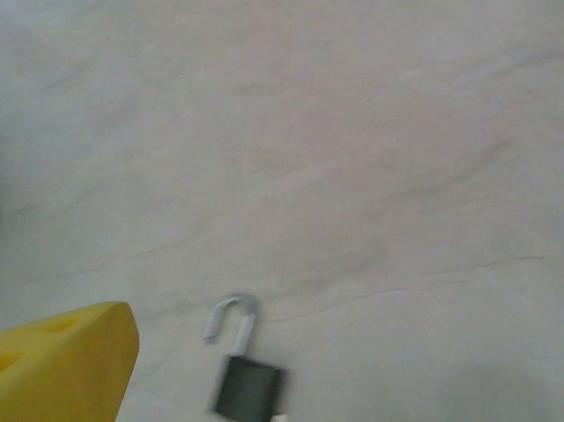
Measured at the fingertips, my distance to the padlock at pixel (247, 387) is 0.155 m.
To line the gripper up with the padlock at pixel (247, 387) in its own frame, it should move 0.050 m left and 0.126 m down.
